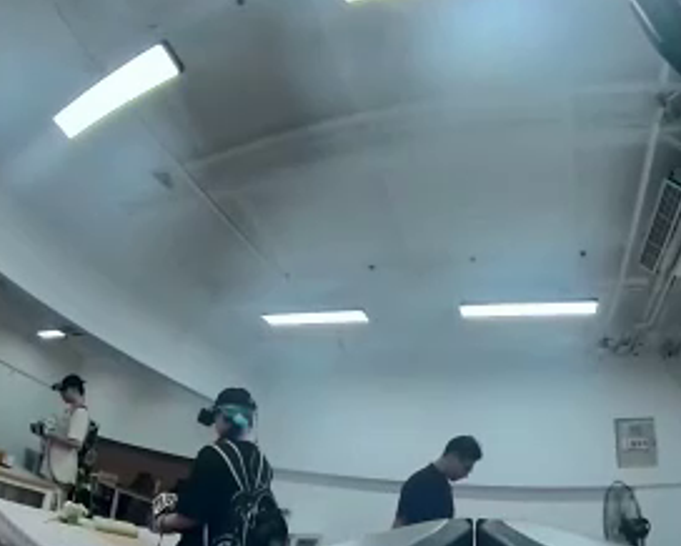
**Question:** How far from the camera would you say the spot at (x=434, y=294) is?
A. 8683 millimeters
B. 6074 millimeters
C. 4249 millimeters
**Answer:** C.

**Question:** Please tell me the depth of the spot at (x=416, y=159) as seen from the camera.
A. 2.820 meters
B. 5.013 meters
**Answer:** A.

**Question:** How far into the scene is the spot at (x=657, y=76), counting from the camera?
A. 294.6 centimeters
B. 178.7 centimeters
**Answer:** B.

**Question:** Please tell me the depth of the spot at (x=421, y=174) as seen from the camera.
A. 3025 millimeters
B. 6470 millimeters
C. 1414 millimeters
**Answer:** A.

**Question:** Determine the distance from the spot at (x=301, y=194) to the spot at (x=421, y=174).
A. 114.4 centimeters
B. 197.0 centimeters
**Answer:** A.

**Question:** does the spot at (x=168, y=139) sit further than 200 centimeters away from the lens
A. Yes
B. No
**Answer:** A.

